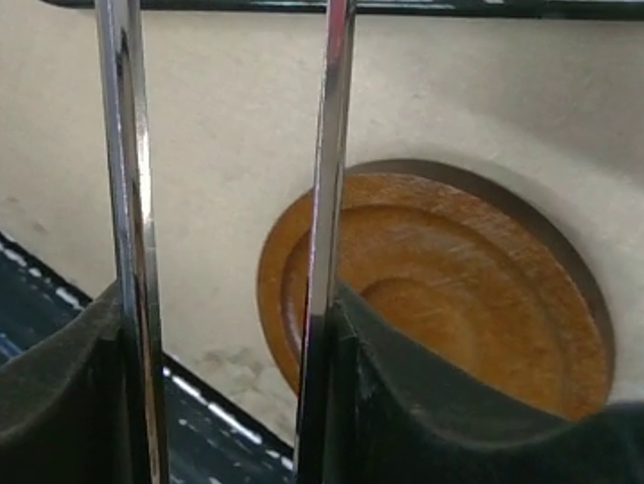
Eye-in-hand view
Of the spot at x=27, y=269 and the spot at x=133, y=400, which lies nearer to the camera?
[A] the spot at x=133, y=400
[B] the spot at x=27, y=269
[A] the spot at x=133, y=400
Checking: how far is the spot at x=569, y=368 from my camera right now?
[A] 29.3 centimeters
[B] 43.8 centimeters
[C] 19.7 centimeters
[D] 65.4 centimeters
[C] 19.7 centimeters
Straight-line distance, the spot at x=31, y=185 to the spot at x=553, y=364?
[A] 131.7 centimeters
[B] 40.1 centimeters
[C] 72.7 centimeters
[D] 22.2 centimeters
[D] 22.2 centimeters
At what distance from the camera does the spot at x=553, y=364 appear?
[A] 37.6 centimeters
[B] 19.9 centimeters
[B] 19.9 centimeters
